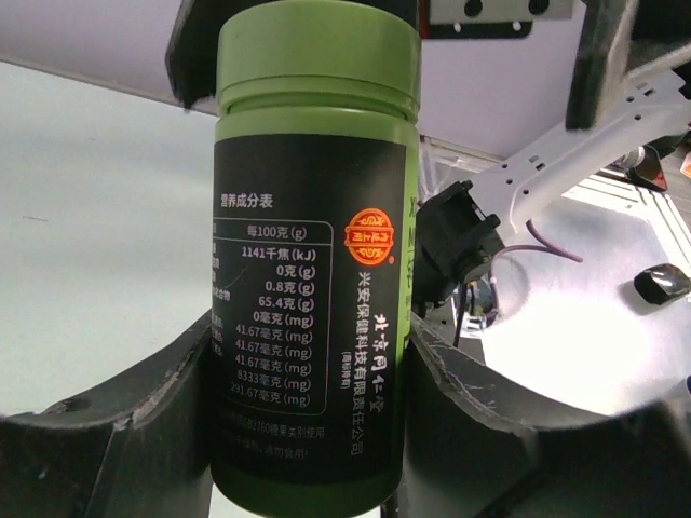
Comparing how far the point at (523, 342) and the point at (380, 132) are from the camera, the nearer is the point at (380, 132).
Out of the point at (192, 68) and the point at (69, 40), closest to the camera is the point at (192, 68).
When the point at (191, 267) and the point at (469, 53) are compared by distance to the camera, the closer is the point at (191, 267).
